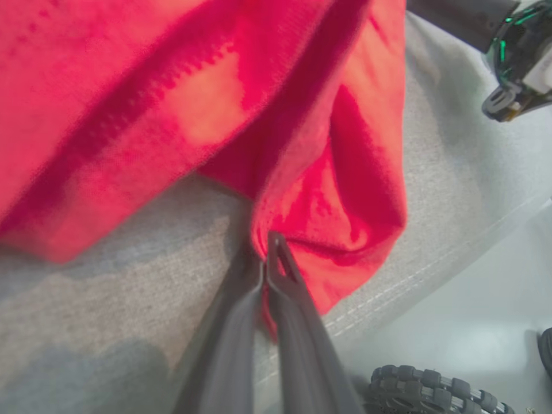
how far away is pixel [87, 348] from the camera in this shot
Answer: Estimated at 6.7 cm.
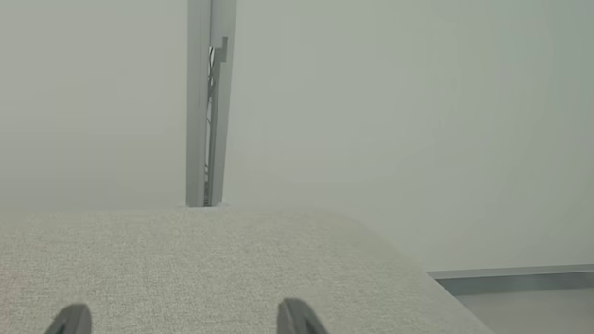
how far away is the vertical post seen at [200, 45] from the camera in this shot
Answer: Estimated at 73.6 cm.
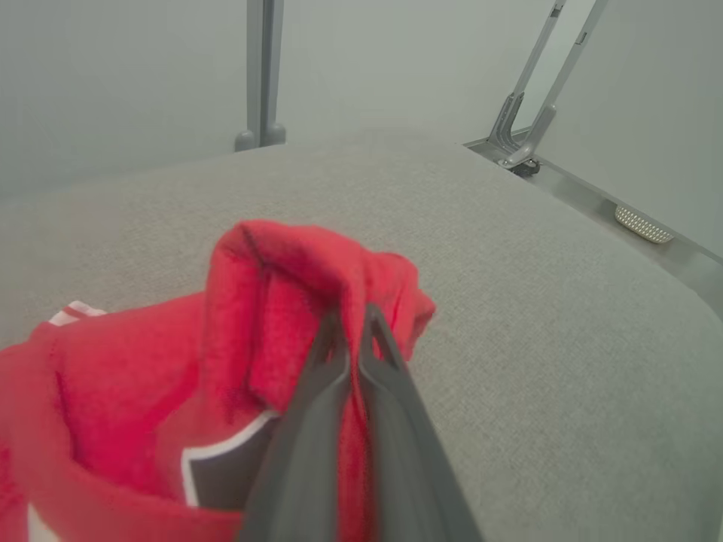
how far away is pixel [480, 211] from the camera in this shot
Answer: Estimated at 43.4 cm.
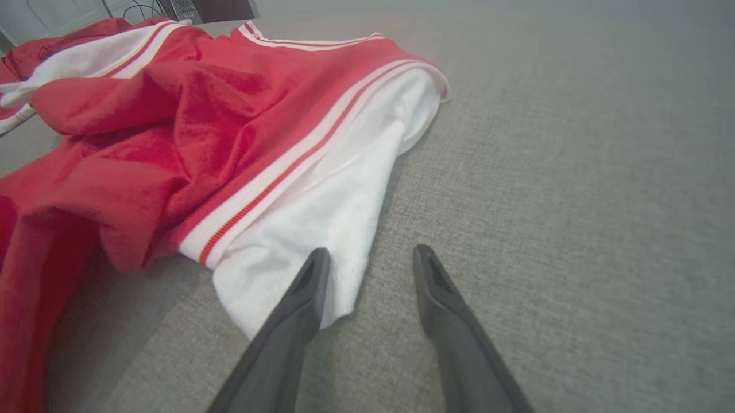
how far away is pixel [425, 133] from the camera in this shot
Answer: Estimated at 13.8 cm.
